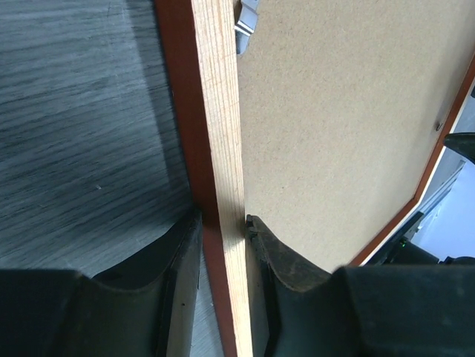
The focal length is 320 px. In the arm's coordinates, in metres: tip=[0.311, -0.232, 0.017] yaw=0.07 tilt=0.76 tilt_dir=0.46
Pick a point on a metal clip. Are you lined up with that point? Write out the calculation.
Metal clip: at (248, 16)
Going straight down, the gripper lands at: (218, 218)
Gap right in the image ≈ 0.014 m
Gap up in the image ≈ 0.084 m
Image right, in the arm's axes = (cos(yaw), sin(yaw)) = (cos(0.07), sin(0.07)) = (0.998, 0.070)
Image up, in the arm's axes = (-sin(yaw), cos(yaw)) = (-0.070, 0.998)
Move = gap right × image right + gap up × image up = 0.014 × (0.998, 0.070) + 0.084 × (-0.070, 0.998) = (0.008, 0.085) m
Target = tip + move = (0.311, -0.232) + (0.008, 0.085) = (0.319, -0.147) m
Length of the move = √(0.008² + 0.085²) = 0.085 m
Lined up (within 0.02 m)? 0.085 ≥ 0.02, so no
